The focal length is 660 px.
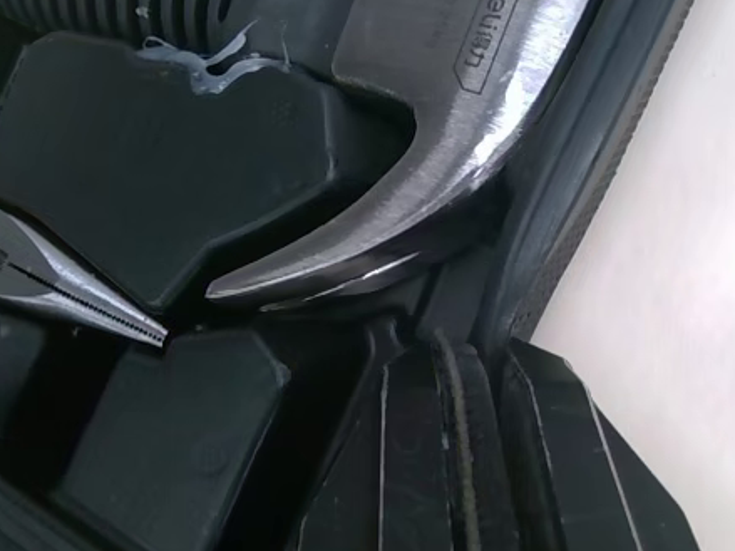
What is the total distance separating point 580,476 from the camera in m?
0.063

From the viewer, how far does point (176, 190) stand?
0.395ft

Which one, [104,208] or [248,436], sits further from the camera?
[104,208]

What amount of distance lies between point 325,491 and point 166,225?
6.9 cm

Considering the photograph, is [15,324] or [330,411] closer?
[330,411]

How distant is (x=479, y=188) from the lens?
0.326ft

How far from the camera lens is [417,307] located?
0.357ft

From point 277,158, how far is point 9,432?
7.4 centimetres

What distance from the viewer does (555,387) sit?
0.074 metres

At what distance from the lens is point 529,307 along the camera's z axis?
9.7 centimetres

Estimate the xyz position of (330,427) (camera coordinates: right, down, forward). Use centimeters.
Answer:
(-0.6, 2.4, 10.7)

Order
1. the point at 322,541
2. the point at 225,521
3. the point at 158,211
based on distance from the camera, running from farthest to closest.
the point at 158,211 → the point at 225,521 → the point at 322,541

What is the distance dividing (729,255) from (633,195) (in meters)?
0.019

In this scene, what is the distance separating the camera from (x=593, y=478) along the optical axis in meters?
0.063

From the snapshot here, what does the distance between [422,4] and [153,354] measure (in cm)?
7.4

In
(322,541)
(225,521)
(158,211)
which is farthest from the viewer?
(158,211)

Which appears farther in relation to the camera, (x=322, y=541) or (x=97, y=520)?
(x=97, y=520)

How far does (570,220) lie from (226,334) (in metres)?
0.058

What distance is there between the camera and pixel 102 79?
0.132m

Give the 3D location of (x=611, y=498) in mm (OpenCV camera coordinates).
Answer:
(23, 21, 61)

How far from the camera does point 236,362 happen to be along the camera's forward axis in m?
0.109

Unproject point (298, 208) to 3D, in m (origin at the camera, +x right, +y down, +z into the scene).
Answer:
(-0.011, -0.011, 0.109)

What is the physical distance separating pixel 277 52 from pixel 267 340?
5.0 cm
